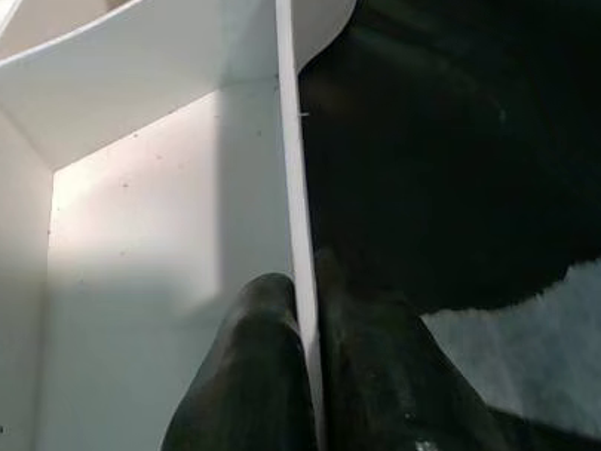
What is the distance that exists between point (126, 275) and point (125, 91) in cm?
4.1

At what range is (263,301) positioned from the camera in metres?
0.08

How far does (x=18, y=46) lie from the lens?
13.3 cm

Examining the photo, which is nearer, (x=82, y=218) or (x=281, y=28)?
(x=281, y=28)

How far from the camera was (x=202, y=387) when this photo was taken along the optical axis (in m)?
0.07

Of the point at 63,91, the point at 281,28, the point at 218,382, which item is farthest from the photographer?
the point at 63,91

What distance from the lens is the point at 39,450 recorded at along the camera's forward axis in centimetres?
11.2

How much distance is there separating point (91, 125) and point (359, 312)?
0.09m

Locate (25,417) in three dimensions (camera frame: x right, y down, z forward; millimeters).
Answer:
(-53, 37, 111)

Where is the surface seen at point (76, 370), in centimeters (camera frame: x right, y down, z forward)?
(-4.5, 2.9, 11.8)

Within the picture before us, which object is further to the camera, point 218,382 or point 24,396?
point 24,396

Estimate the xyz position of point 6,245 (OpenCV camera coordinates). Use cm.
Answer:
(-6.1, 0.4, 11.9)

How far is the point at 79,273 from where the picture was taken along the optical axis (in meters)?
0.13

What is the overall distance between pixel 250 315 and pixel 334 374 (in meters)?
0.01

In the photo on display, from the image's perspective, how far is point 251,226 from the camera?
0.420 ft

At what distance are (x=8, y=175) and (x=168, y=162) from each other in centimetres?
3.5

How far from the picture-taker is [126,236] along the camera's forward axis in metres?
0.13

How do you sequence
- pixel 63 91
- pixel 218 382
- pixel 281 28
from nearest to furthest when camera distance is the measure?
pixel 218 382 → pixel 281 28 → pixel 63 91

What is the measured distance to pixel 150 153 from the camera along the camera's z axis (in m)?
0.14

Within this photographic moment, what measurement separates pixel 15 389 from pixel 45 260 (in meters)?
0.03

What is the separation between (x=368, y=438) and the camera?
62 mm

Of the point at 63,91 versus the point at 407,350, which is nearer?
the point at 407,350

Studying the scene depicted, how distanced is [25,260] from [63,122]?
3.2 cm
